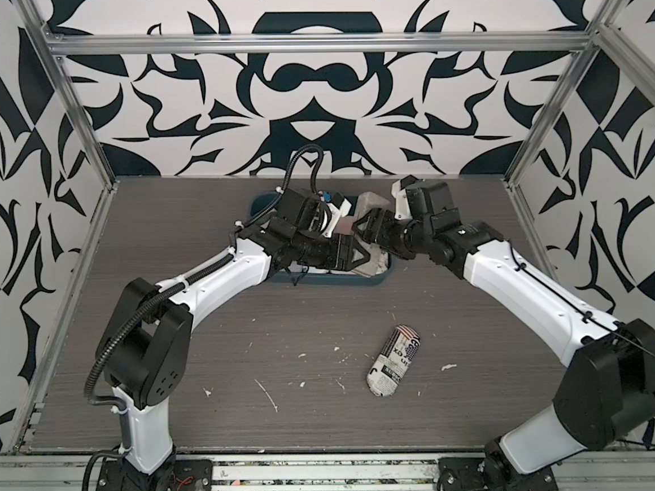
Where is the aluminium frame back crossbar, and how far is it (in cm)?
(54, 42), 92.9 cm
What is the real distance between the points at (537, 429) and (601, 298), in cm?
50.7
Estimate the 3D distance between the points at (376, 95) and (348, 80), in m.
0.09
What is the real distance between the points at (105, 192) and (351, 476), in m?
0.99
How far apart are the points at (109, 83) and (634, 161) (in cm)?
115.0
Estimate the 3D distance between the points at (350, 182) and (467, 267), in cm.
68.0
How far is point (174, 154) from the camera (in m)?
1.21
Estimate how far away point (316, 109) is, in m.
1.11
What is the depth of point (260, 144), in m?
1.19
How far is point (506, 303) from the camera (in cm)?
55.7
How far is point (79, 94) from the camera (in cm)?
105.4
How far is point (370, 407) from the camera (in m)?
0.84
